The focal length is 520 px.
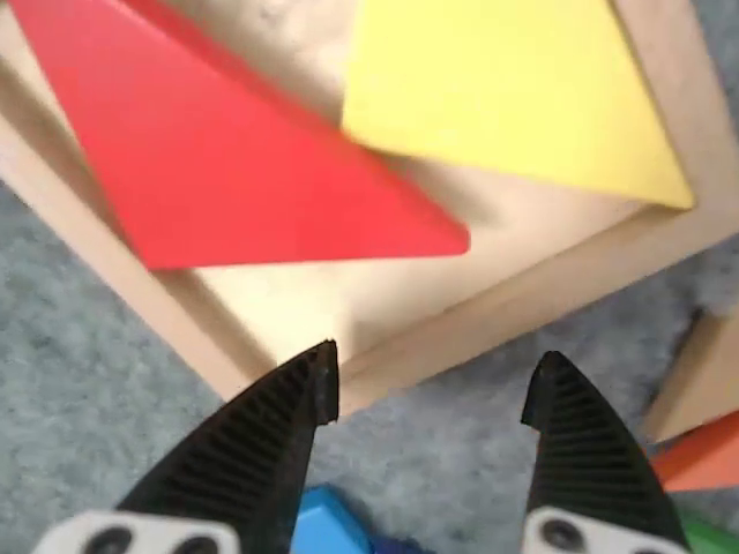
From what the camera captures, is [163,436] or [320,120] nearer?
[320,120]

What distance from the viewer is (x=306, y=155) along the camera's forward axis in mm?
95

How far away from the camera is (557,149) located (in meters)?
0.100

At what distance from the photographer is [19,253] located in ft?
0.414

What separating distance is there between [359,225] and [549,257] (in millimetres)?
44

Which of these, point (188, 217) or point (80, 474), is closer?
point (188, 217)

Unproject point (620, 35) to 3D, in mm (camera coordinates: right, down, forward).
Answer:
(44, -41, 91)

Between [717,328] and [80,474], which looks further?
[80,474]

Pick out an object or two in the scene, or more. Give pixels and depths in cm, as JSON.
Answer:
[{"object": "red triangle", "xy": [230, 173], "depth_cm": 9.9}, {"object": "yellow triangle", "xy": [508, 92], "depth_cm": 9.5}, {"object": "square wooden tray", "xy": [555, 284], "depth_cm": 11.3}]

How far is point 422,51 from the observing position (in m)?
0.093

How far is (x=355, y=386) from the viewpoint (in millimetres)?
129

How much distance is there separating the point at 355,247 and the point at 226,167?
0.095ft

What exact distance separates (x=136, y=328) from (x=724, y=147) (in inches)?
5.37

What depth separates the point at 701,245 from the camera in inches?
4.25

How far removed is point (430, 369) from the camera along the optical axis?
126mm

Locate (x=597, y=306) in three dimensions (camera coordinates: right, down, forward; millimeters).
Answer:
(56, 9, 126)

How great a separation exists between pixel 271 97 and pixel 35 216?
69 millimetres

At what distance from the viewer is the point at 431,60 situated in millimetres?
94
